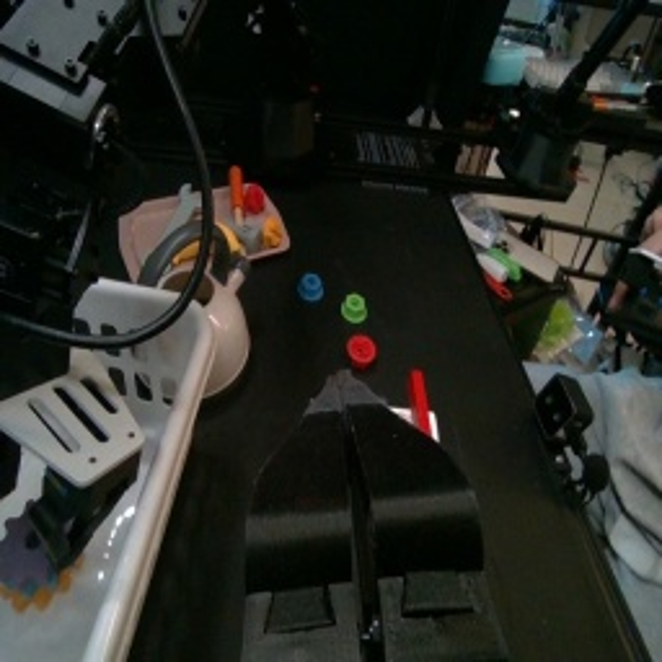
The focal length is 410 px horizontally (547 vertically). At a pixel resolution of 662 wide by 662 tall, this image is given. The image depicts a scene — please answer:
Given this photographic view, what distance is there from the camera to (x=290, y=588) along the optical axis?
0.230 ft
